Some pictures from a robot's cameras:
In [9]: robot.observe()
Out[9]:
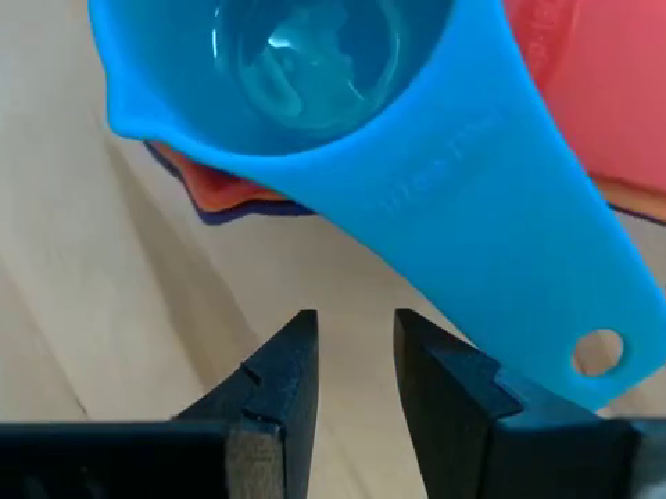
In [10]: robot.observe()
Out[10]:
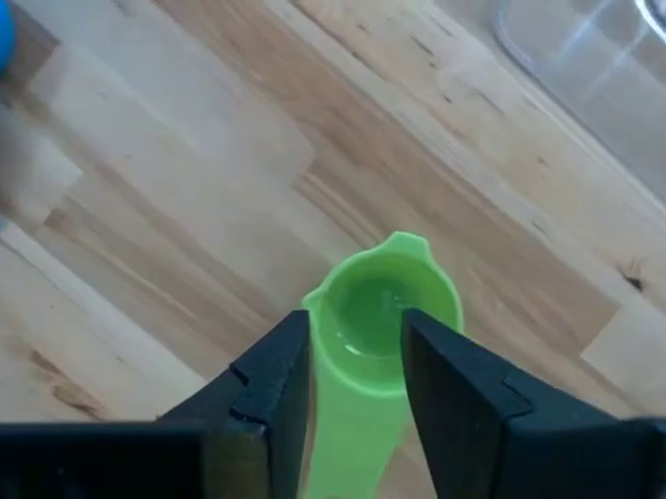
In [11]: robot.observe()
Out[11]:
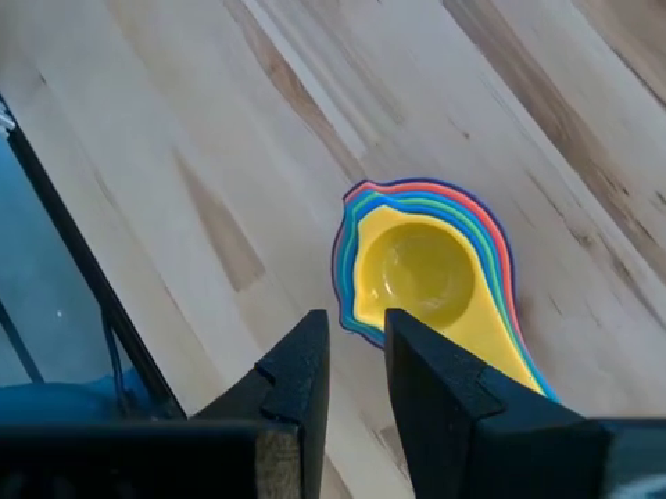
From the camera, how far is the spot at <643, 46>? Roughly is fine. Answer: Roughly 21 centimetres.
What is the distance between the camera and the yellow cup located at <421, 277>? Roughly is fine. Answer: Somewhere near 20 centimetres.
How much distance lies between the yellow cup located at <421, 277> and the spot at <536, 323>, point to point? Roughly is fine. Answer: Close to 9 centimetres.
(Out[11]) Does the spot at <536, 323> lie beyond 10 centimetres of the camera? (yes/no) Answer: yes
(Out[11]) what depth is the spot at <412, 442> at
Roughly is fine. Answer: It's roughly 8 centimetres from the lens.
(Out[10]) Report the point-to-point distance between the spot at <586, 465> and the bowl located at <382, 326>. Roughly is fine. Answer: Approximately 18 centimetres.
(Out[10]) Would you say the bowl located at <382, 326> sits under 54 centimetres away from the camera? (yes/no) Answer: yes
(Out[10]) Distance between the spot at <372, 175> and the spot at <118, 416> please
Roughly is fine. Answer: 18 centimetres
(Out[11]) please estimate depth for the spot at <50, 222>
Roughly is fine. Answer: Depth: 39 centimetres.
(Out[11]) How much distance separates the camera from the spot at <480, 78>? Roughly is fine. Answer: It's roughly 24 centimetres from the lens.
